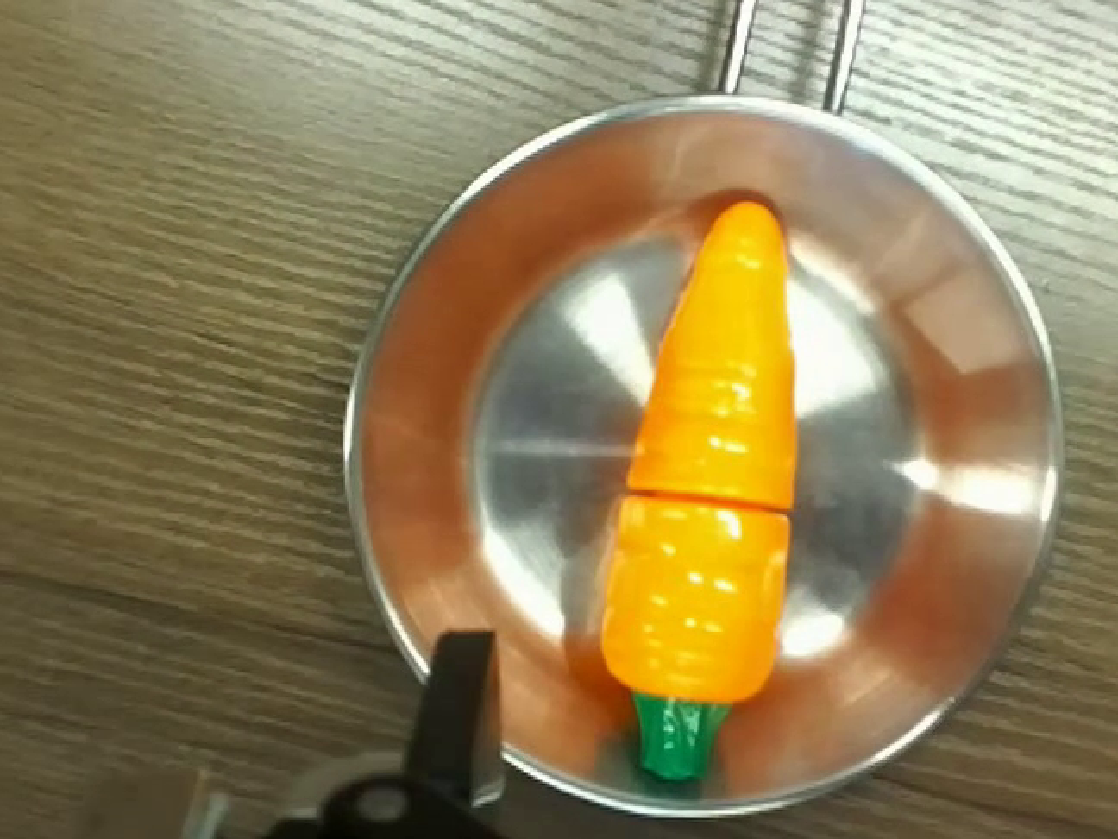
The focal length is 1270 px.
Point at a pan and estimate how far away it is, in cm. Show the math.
Pixel: (502, 377)
Edge pixels: (573, 121), (839, 785)
Span in pixels = √((839 - 573)² + (785 - 121)²) = 715 px
Actual span ≈ 14.0 cm
Depth = focal length × actual span / span in pixels = 1270 × 14.0 / 715 = 24.9 cm
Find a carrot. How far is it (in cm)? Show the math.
Pixel: (701, 529)
Edge pixels: (671, 777), (743, 205)
Span in pixels = √((743 - 671)² + (777 - 205)²) = 577 px
Actual span ≈ 11.4 cm
Depth = focal length × actual span / span in pixels = 1270 × 11.4 / 577 = 25.1 cm
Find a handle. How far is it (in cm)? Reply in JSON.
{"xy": [739, 40], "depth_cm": 25.8}
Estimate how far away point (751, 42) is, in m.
0.26
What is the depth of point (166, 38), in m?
0.26
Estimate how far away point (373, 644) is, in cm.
27.5
